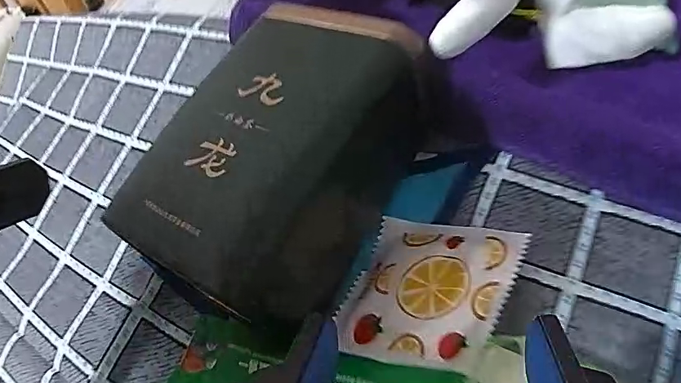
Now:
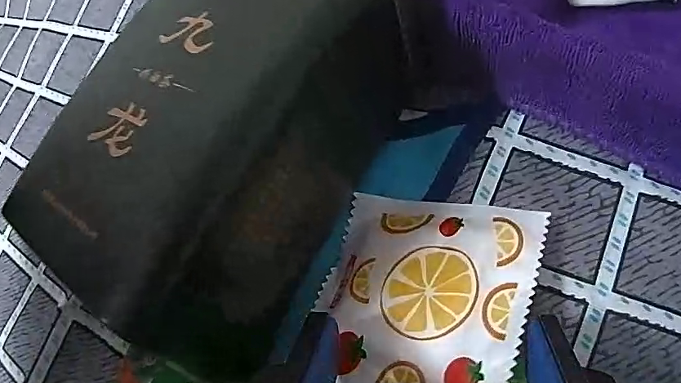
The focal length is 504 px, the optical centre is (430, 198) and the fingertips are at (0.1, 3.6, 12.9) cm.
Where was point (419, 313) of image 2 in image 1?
[424, 301]
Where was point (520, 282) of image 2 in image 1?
[501, 281]
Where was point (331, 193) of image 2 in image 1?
[365, 214]
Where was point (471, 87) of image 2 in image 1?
[470, 134]
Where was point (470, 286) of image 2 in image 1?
[464, 283]
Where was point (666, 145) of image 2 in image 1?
[622, 175]
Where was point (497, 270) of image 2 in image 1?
[485, 273]
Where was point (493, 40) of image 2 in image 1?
[487, 98]
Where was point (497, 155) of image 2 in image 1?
[490, 184]
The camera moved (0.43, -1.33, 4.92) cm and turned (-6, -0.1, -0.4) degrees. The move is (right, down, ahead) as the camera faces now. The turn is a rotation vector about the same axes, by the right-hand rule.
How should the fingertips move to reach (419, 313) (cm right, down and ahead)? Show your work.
In image 1: (424, 301)
Lens distortion: small
Without the rotation = (424, 301) rotated by (6, 0.1, 0.4) degrees = (424, 247)
Parallax in y = 247 - 313 = -66 px
Pixels from centre = 247 - 198 = 49 px
Depth = (focal length * move down - pixels from centre * move ahead) / parallax = (504 * (-1.33) - 49 * 4.92) / (-66) = (-670.32 - 241.08) / (-66) = -911.4 / (-66) = 13.8 cm
Right of the camera = (x - centre x) * depth / focal length = (419 - 430) * 13.8 / 504 = -0.3 cm
Down from the camera = (y - centre y) * depth / focal length = (313 - 198) * 13.8 / 504 = 3.1 cm
From the fingertips = (right, down, depth) - fingertips = (-0.3, 3.1, 13.8) - (0.1, 3.6, 12.9) = (-0.4, -0.5, 0.9) cm
Between the fingers? maybe
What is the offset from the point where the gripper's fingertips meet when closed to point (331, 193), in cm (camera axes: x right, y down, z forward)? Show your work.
In image 1: (365, 214)
Lens distortion: small
Without the rotation = (365, 214) rotated by (6, 0.1, 0.4) degrees = (366, 161)
Parallax in x = 366 - 331 = 35 px
Pixels from centre = 366 - 430 = -64 px
Depth = (focal length * move right - pixels from centre * move ahead) / parallax = (504 * 0.43 - (-64) * 4.92) / 35 = (216.72 - (-314.88)) / 35 = 531.6 / 35 = 15.2 cm
Right of the camera = (x - centre x) * depth / focal length = (331 - 430) * 15.2 / 504 = -3.0 cm
Down from the camera = (y - centre y) * depth / focal length = (193 - 198) * 15.2 / 504 = -0.2 cm
From the fingertips = (right, down, depth) - fingertips = (-3.0, -0.2, 15.2) - (0.1, 3.6, 12.9) = (-3.1, -3.8, 2.3) cm
Between the fingers? no
